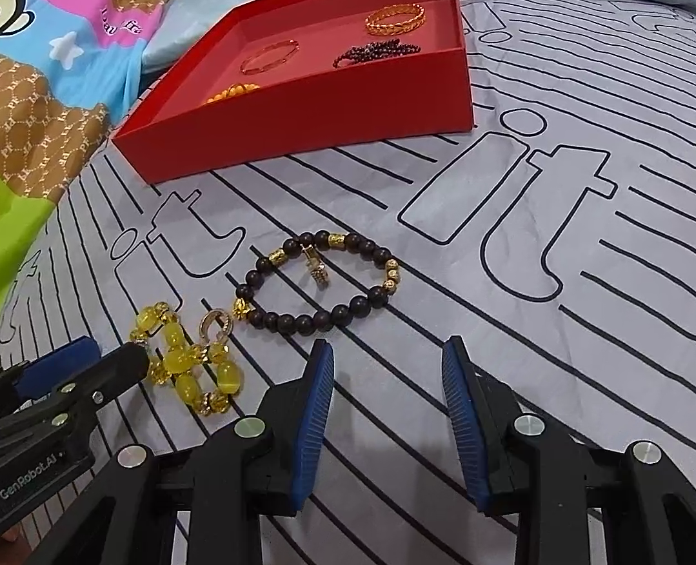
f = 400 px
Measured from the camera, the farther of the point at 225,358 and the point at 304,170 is the point at 304,170.
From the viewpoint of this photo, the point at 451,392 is ten centimetres away.
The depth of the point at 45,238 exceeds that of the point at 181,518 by seventeen centimetres.
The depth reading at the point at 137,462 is seven centimetres.
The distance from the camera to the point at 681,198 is thirteen centimetres.
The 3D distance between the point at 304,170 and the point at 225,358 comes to eleven centimetres.
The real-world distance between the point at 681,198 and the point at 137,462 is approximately twenty-two centimetres.
